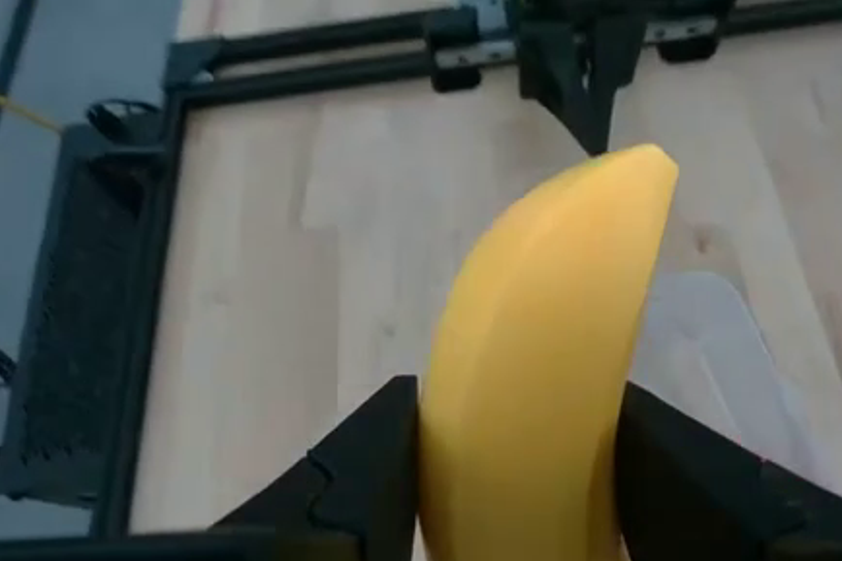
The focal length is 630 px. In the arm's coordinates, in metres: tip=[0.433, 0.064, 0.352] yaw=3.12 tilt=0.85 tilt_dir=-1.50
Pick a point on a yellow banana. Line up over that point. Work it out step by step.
Yellow banana: at (542, 396)
Going straight down, the gripper lands at: (525, 414)
Gap right in the image: about 0.003 m
Gap up in the image: about -0.006 m (measured in the arm's xy plane; from this camera angle, the point appears above the landing spot)
Image right, in the arm's axes = (cos(yaw), sin(yaw)) = (cos(3.12), sin(3.12)) = (-1.000, 0.022)
Image up, in the arm's axes = (-sin(yaw), cos(yaw)) = (-0.022, -1.000)
Move = gap right * image right + gap up * image up = 0.003 * (-1.000, 0.022) + (-0.006) * (-0.022, -1.000) = (-0.003, 0.006) m
Goal = tip + move = (0.433, 0.064) + (-0.003, 0.006) = (0.430, 0.070) m
Length of the move = sqrt((-0.003)^2 + 0.006^2) = 0.007 m
Already lined up (within 0.02 m)? 0.007 < 0.02, so yes
